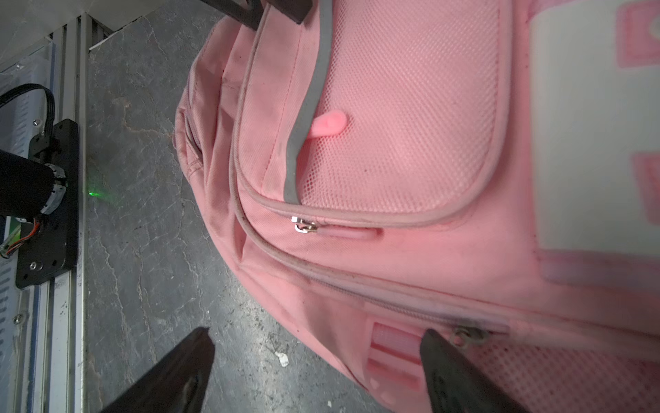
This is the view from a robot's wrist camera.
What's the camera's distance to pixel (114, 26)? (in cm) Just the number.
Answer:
41.4
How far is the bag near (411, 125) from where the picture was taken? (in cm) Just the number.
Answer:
11.3
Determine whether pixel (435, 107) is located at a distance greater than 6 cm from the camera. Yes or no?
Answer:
Yes.
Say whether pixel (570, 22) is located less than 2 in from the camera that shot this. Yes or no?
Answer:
No.
